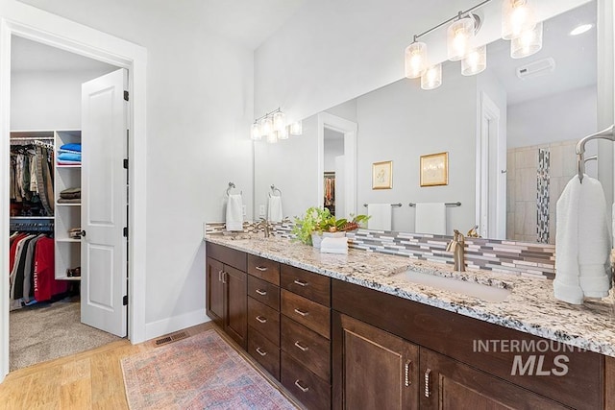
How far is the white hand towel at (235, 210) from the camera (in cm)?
280.9
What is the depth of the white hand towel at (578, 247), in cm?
84.1
